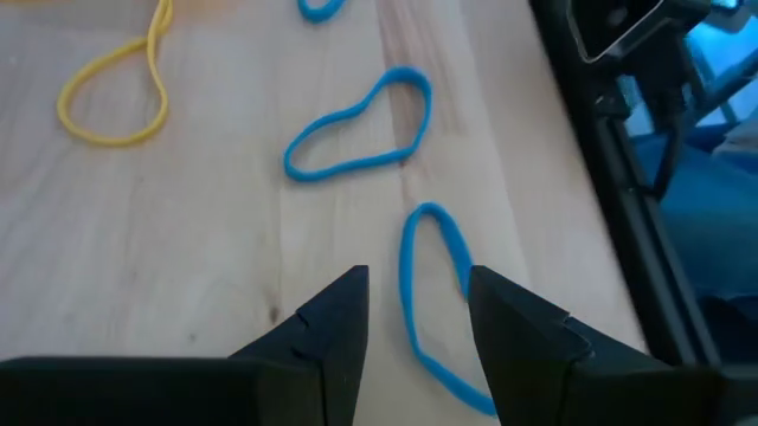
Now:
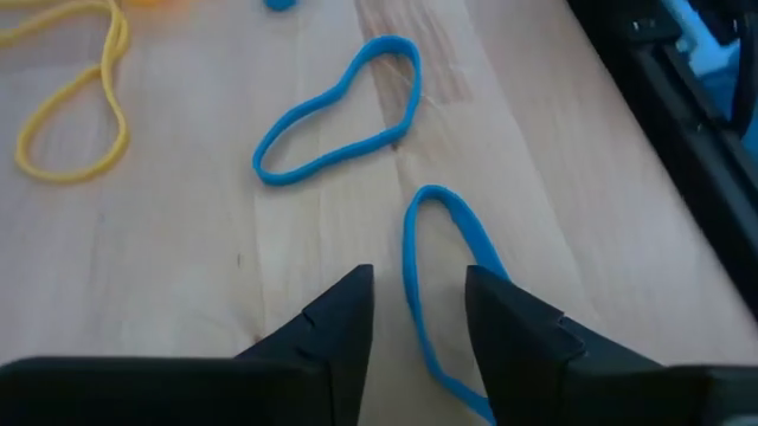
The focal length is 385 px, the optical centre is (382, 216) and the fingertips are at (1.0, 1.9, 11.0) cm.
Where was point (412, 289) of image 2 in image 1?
[406, 290]
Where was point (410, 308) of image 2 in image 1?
[403, 308]
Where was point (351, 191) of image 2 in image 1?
[362, 196]
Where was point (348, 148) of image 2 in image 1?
[365, 160]
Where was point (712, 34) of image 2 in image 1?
[651, 119]
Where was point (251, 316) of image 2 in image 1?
[271, 293]
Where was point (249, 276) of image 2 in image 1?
[271, 257]
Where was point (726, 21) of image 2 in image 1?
[661, 115]
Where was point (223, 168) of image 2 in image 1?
[253, 158]
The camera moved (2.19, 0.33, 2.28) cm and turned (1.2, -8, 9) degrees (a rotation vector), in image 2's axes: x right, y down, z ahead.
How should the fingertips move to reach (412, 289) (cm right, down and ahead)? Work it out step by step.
Match in image 1: (406, 290)
Lens distortion: small
Without the rotation = (406, 290) rotated by (-1.2, 8, -9) degrees = (473, 291)
Parallax in x = 473 − 412 = 61 px
Pixels from centre = 473 − 382 = 91 px
Depth = (focal length × move right − pixels from centre × move ahead) ÷ parallax = (385 × 2.19 − 91 × 2.28) ÷ 61 = (843.15 − 207.48) ÷ 61 = 635.67 ÷ 61 = 10.4 cm
Right of the camera = (x − centre x) × depth ÷ focal length = (412 − 382) × 10.4 ÷ 385 = 0.8 cm
Down from the camera = (y − centre y) × depth ÷ focal length = (289 − 216) × 10.4 ÷ 385 = 2.0 cm
From the fingertips = (right, down, depth) − fingertips = (0.8, 2.0, 10.4) − (1.0, 1.9, 11.0) = (-0.2, 0.1, -0.6) cm
Would the fingertips close on that exact spot? yes
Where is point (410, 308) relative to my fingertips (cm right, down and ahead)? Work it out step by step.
Match in image 1: (403, 308)
Lens distortion: small
Without the rotation = (403, 308) rotated by (-1.2, 8, -9) degrees = (473, 310)
Parallax in x = 473 − 410 = 63 px
Pixels from centre = 473 − 382 = 91 px
Depth = (focal length × move right − pixels from centre × move ahead) ÷ parallax = (385 × 2.19 − 91 × 2.28) ÷ 63 = (843.15 − 207.48) ÷ 63 = 635.67 ÷ 63 = 10.1 cm
Right of the camera = (x − centre x) × depth ÷ focal length = (410 − 382) × 10.1 ÷ 385 = 0.7 cm
Down from the camera = (y − centre y) × depth ÷ focal length = (308 − 216) × 10.1 ÷ 385 = 2.4 cm
From the fingertips = (right, down, depth) − fingertips = (0.7, 2.4, 10.1) − (1.0, 1.9, 11.0) = (-0.3, 0.5, -0.9) cm
Would the fingertips close on that exact spot? yes
